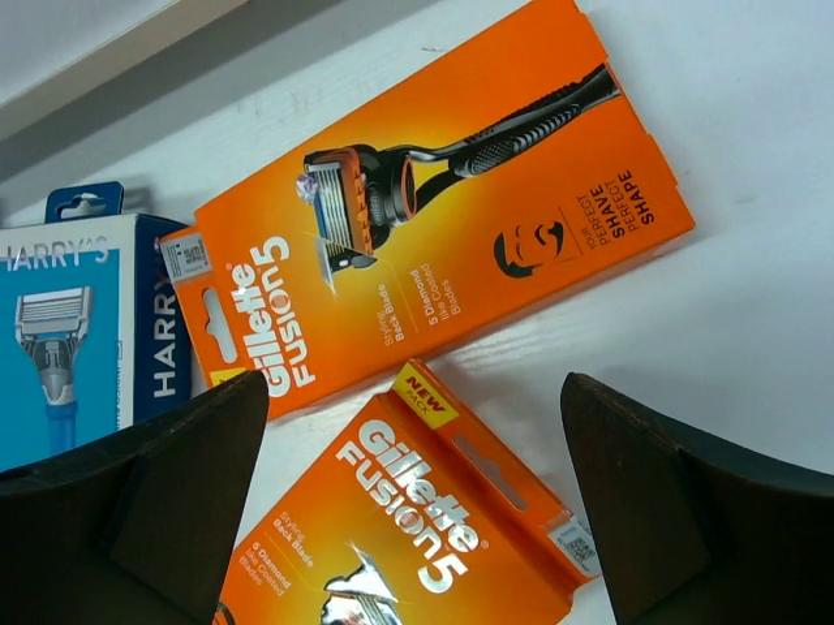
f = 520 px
* **lateral move to align with the light blue pack at (94,337):** 0.142 m left.
* **the orange pack at (395,235) offset from gripper (L/R):** 0.004 m left.
* **gripper advance to level with the light blue pack at (94,337):** 0.058 m.
